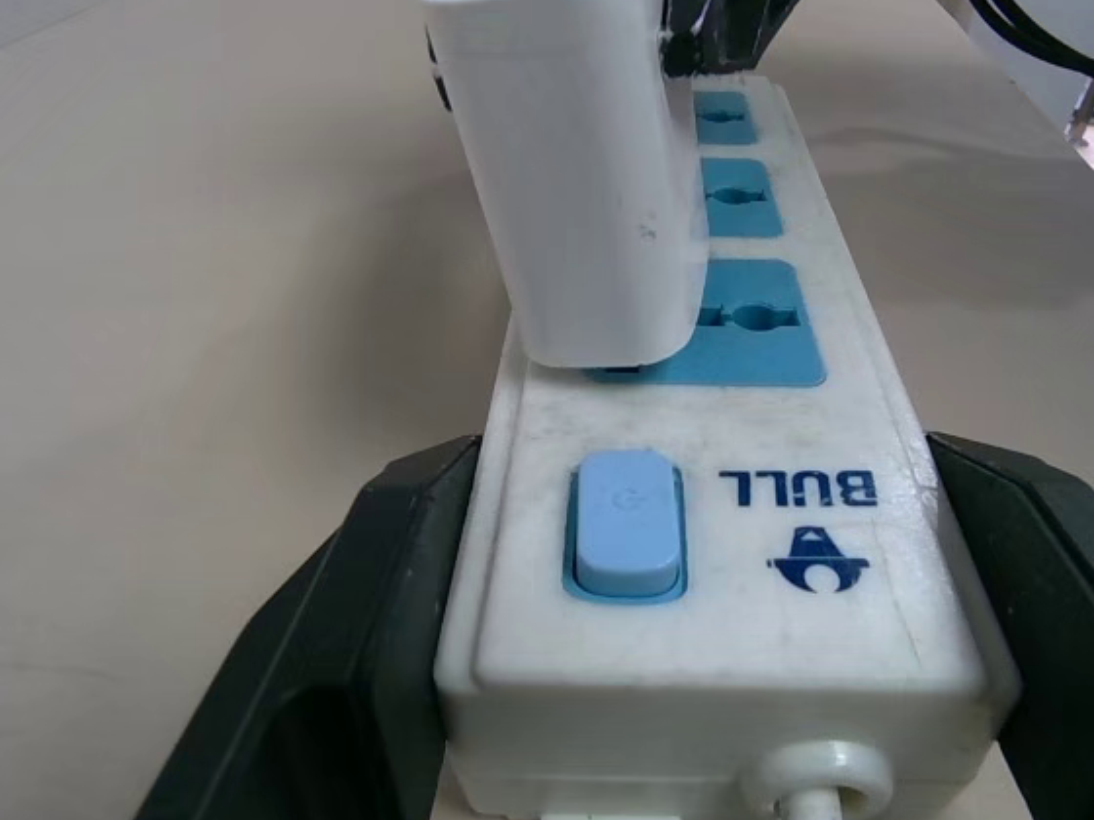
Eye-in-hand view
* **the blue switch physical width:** 12 millimetres
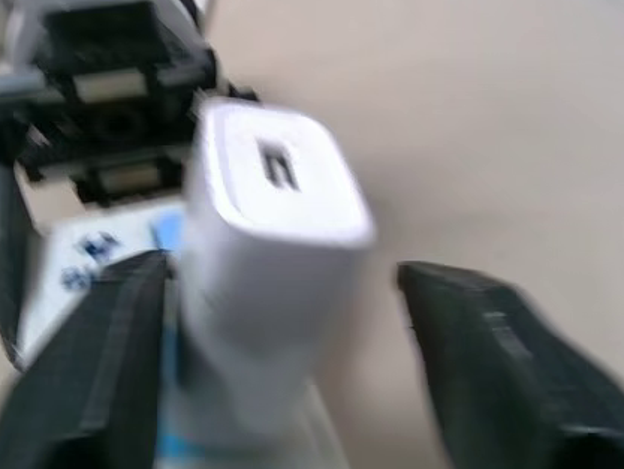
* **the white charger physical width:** 25 millimetres
